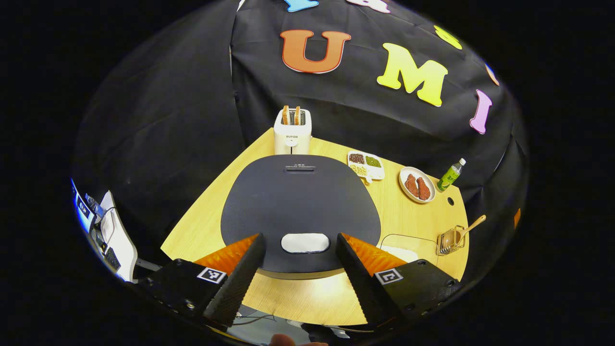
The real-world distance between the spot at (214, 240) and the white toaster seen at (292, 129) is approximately 15.8 inches.
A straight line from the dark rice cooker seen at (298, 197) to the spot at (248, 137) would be 32.0 inches long.
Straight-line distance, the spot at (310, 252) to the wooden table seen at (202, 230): 13.2 inches.
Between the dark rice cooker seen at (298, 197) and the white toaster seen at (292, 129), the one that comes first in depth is the dark rice cooker.
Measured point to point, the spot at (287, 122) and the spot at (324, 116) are 10.7 inches apart.
